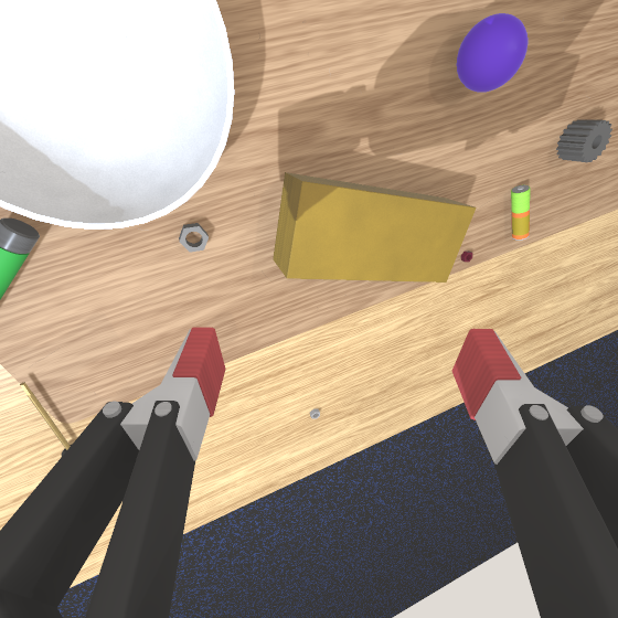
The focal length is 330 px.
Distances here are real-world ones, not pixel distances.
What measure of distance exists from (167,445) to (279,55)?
20.8cm

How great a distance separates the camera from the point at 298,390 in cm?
32.6

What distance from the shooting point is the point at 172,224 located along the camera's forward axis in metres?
0.211

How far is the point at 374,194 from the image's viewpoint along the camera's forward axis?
21.2cm

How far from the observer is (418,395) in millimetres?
406

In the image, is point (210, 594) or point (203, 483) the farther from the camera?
point (210, 594)

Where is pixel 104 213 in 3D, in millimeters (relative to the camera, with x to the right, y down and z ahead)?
(-105, -49, 169)

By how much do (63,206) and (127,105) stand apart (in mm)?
63

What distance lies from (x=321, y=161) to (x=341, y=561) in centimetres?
268.8

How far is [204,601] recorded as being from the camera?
1818 mm

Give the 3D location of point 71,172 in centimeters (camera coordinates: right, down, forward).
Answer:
(-12.4, -7.1, 17.1)

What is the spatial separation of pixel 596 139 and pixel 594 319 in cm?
29.6

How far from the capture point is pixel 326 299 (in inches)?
11.17

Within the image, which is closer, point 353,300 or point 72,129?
point 72,129

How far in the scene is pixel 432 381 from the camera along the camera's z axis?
40.1cm

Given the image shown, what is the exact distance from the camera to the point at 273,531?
171.1 centimetres

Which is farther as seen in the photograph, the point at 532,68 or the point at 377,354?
the point at 377,354
